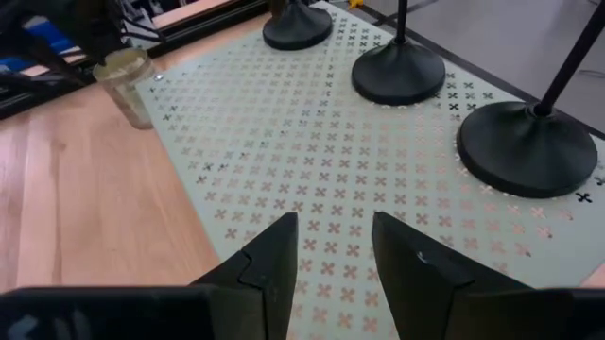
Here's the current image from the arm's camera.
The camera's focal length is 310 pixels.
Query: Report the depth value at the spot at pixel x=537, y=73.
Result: 56.6 inches
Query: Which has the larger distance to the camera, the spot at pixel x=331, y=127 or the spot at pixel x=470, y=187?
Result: The spot at pixel x=331, y=127
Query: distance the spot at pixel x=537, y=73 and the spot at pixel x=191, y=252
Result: 68.7 inches
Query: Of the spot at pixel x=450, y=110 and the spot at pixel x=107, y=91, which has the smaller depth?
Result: The spot at pixel x=450, y=110
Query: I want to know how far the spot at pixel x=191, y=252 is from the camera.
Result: 13.2 inches
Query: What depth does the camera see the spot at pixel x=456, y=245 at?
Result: 6.4 inches
